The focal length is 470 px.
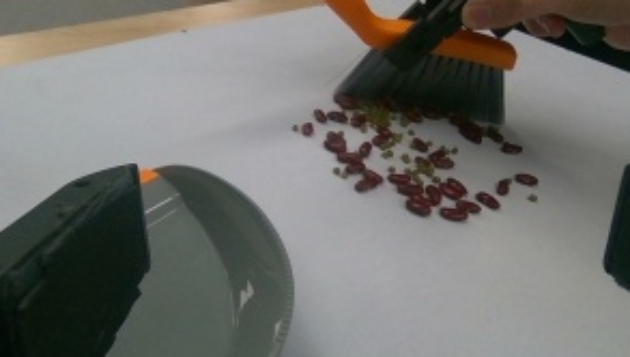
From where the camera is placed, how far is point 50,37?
0.44 metres

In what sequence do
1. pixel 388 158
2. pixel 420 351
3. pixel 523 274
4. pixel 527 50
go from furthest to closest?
1. pixel 527 50
2. pixel 388 158
3. pixel 523 274
4. pixel 420 351

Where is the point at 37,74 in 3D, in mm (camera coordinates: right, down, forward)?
(-208, -78, 352)

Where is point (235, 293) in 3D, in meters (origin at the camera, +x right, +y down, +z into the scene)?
(-0.036, 0.053, 0.216)

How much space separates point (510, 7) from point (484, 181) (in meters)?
0.12

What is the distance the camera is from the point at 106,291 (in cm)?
7.5

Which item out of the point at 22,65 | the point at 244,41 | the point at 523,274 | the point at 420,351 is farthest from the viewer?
the point at 244,41

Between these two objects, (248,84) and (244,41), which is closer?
(248,84)

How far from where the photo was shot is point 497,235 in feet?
0.92

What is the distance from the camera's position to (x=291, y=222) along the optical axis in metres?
0.27

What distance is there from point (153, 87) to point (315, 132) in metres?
0.13

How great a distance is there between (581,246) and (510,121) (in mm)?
151

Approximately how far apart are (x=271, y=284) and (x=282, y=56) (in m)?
0.29

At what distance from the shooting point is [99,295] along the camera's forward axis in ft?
0.24

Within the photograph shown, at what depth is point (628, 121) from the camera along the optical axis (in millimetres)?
437

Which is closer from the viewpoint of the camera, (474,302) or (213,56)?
(474,302)

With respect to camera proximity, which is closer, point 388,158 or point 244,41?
point 388,158

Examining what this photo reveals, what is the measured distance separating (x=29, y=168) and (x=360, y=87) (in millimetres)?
251

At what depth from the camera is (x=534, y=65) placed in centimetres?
51.8

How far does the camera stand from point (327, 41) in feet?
1.59

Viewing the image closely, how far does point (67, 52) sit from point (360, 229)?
0.32 meters

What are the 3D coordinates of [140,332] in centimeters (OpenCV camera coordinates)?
(-7.3, 6.5, 19.8)

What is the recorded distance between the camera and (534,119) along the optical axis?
16.19 inches
